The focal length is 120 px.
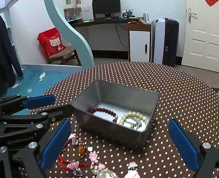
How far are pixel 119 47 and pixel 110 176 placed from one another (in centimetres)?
232.9

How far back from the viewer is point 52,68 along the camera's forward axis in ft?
3.554

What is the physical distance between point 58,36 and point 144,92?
1944 millimetres

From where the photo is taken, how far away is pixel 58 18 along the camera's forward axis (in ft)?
2.405

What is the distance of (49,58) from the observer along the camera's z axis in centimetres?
165.2

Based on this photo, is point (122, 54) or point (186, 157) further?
point (122, 54)

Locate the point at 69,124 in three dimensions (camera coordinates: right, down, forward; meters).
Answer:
(-0.039, 0.034, 0.111)

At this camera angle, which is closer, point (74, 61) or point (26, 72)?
point (26, 72)

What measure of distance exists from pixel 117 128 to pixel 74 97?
20.7 centimetres

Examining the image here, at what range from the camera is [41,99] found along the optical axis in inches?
7.18

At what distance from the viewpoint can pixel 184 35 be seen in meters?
1.648

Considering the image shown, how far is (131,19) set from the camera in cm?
142.0

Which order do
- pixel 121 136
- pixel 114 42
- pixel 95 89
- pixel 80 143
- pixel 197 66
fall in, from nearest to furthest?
pixel 121 136, pixel 80 143, pixel 95 89, pixel 197 66, pixel 114 42

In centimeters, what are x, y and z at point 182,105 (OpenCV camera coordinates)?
(18.0, 4.3, 26.7)

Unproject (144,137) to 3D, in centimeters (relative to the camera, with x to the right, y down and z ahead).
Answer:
(4.9, 7.1, 16.5)

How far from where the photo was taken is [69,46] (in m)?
1.891

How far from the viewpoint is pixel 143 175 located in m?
0.158

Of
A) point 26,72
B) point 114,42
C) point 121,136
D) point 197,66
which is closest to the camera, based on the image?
point 121,136

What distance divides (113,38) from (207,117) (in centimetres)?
224.7

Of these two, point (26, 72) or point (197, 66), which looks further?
point (197, 66)

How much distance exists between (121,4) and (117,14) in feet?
0.631

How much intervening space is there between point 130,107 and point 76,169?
0.175 m

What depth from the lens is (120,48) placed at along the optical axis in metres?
2.283
